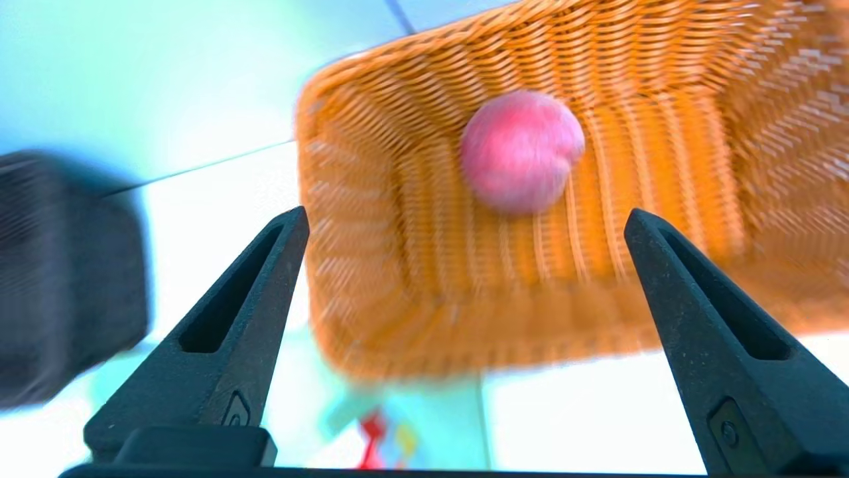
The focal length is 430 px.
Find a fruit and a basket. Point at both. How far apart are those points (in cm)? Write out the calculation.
Fruit: at (522, 152), depth: about 24.1 cm
Basket: at (372, 265), depth: about 30.2 cm
Gap in the image plane: about 11.3 cm
Depth gap = 30.2 - 24.1 = 6.1 cm
Straight-line distance = sqrt(gap in the image plane^2 + depth gap^2) = sqrt(11.3^2 + 6.1^2) = 12.8 cm
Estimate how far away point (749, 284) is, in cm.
22.9
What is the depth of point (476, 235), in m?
0.312
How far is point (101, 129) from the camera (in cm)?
33.9
